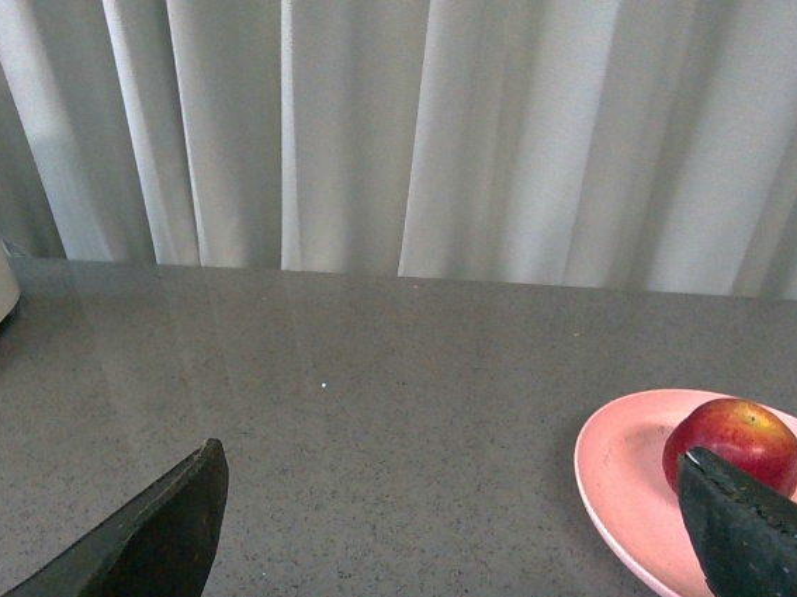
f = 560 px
Which half of the frame is the worse place to drop a tool that must not touch the apple, left or right? right
In a per-half count of items, which half's total, left or right, does the apple add to? right
